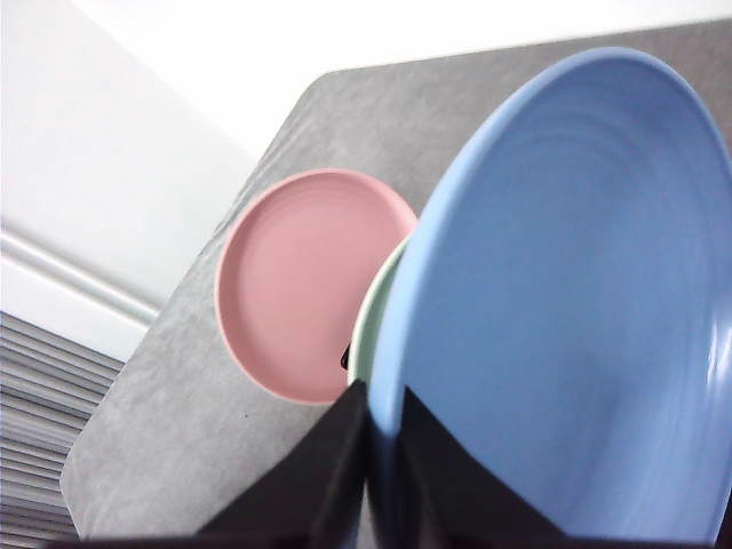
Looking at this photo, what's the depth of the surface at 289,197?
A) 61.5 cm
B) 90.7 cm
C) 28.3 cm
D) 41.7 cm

D

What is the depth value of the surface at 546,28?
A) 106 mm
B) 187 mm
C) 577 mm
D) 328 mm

C

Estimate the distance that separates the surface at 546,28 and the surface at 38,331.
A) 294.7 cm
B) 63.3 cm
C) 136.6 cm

C

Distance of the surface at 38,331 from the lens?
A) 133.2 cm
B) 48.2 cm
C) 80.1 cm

A

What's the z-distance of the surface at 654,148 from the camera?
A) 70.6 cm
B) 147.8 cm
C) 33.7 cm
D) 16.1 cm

D

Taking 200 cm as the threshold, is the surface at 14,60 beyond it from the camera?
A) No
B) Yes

A

